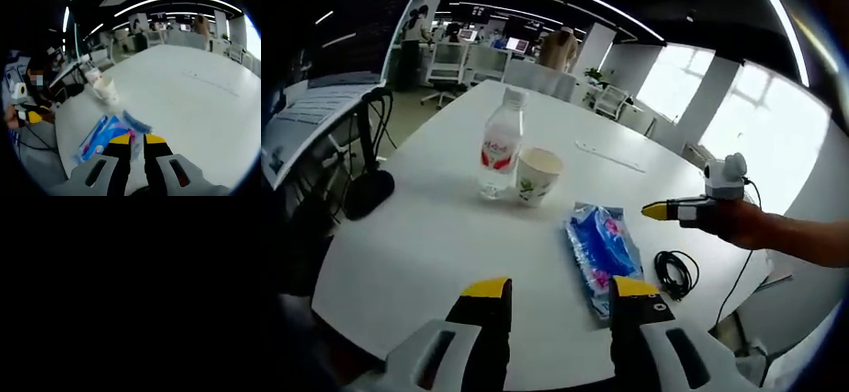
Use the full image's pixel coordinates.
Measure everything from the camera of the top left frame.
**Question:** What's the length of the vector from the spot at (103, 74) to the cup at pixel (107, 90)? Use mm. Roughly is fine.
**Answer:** 319 mm

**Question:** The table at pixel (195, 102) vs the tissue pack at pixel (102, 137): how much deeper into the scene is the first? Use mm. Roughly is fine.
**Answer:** 40 mm

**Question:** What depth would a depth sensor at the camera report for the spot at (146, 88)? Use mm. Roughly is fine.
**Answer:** 309 mm

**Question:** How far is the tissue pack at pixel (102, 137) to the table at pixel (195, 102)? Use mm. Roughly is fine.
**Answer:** 263 mm

